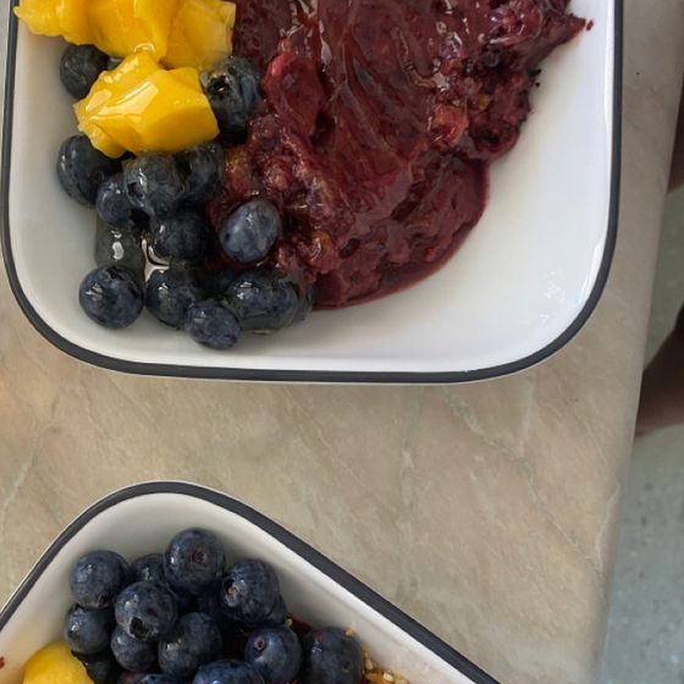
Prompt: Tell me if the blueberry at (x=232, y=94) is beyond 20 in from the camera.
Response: no

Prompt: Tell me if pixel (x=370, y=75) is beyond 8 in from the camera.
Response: yes

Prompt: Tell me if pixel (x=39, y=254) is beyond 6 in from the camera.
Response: yes

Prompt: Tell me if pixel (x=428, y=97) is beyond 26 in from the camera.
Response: no

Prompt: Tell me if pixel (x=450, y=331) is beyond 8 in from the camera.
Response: yes

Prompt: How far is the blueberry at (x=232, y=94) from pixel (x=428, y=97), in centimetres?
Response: Roughly 5.2 cm.

